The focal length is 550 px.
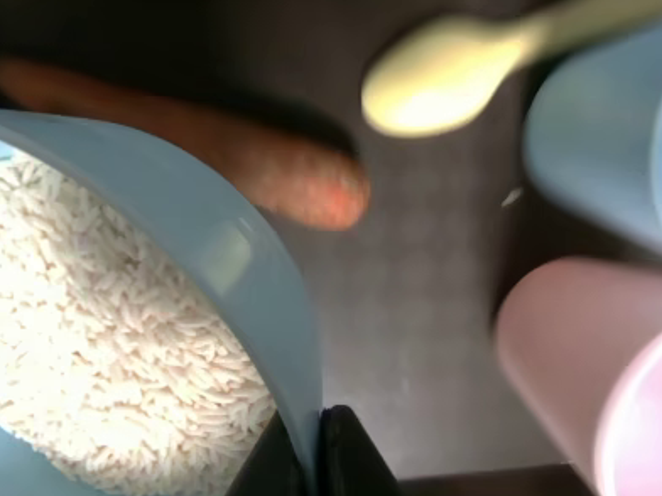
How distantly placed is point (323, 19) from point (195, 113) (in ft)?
0.189

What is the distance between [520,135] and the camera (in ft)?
0.705

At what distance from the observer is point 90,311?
0.124 meters

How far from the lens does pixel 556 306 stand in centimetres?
19.3

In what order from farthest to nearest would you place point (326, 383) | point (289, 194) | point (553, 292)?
point (326, 383) → point (553, 292) → point (289, 194)

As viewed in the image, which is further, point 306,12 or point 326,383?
point 326,383

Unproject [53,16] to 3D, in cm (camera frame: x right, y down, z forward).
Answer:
(-9.3, -7.8, 17.7)

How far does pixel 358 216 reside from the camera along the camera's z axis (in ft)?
0.687

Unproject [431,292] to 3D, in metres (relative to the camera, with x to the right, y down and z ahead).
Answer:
(0.040, 0.018, 0.222)

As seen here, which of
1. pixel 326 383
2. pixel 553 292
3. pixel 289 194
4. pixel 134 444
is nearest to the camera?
pixel 134 444

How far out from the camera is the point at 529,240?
0.225 m

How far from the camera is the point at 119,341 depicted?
12.5cm

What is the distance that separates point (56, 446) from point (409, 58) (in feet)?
0.542

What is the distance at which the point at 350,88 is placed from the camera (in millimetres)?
199

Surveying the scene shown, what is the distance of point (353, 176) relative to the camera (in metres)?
0.188

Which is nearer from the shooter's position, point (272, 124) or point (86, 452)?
point (86, 452)

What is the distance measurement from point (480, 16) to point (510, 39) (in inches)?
0.56

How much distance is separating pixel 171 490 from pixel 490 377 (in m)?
0.149

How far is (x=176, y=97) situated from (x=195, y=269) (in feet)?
0.422

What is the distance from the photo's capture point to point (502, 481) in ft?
0.811

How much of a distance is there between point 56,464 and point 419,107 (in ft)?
0.528

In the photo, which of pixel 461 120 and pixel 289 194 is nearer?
pixel 289 194

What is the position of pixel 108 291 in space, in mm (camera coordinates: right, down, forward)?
(-50, 10, 122)
